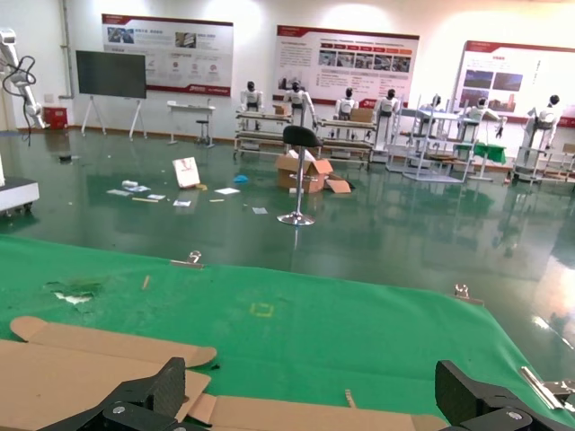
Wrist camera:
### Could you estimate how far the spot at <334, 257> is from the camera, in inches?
Roughly 105 inches from the viewpoint.

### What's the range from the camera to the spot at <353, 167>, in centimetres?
It's roughly 556 centimetres from the lens.

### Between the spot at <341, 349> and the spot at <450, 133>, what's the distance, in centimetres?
roughly 543 centimetres

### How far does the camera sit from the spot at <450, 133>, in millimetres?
5223 millimetres or so.

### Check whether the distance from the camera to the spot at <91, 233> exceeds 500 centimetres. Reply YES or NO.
NO

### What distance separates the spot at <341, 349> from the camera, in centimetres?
54 centimetres or so.

